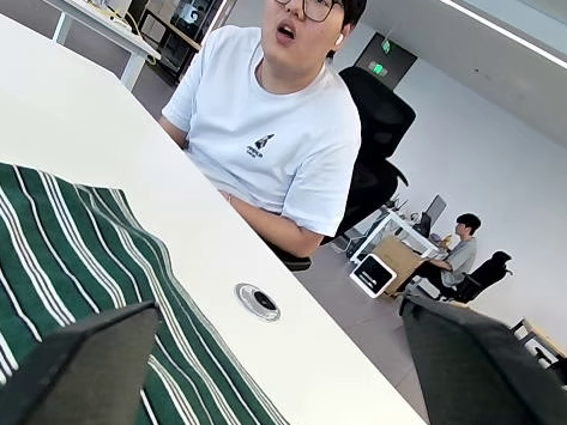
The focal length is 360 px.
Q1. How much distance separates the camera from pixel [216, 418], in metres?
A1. Estimated at 0.219 metres.

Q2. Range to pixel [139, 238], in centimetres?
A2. That's 34.6 centimetres.

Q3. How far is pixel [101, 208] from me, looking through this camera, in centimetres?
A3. I'd say 35.0 centimetres.

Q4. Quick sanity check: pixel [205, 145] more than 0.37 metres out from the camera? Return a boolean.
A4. True

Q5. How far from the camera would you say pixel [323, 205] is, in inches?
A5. Maybe 33.8 inches.

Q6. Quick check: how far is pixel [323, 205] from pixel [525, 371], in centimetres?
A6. They're about 80.5 centimetres apart.

